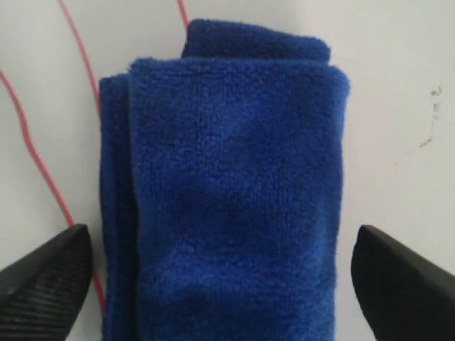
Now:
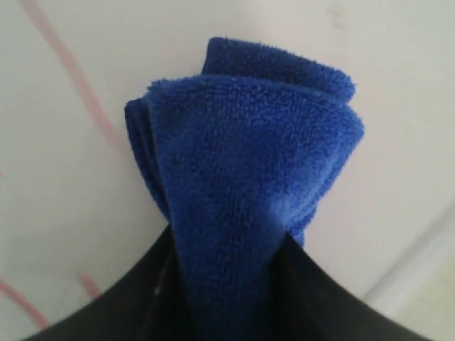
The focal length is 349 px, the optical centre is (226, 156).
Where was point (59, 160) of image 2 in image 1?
hidden
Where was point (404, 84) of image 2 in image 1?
out of view
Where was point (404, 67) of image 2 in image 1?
out of view
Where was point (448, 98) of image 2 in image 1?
out of view
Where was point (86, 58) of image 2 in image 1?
hidden
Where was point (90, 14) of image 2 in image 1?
hidden
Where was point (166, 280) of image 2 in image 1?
on the gripper
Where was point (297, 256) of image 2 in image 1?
on the gripper
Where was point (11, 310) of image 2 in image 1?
hidden
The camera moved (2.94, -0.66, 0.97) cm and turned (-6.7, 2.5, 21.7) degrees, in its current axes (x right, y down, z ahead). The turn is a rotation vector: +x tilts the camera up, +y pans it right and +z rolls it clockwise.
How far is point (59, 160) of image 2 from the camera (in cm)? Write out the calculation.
In image 1: hidden, so can't triangulate
Depth: about 12.5 cm
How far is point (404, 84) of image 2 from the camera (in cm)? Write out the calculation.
In image 1: out of view, so can't triangulate
Depth: about 15.2 cm
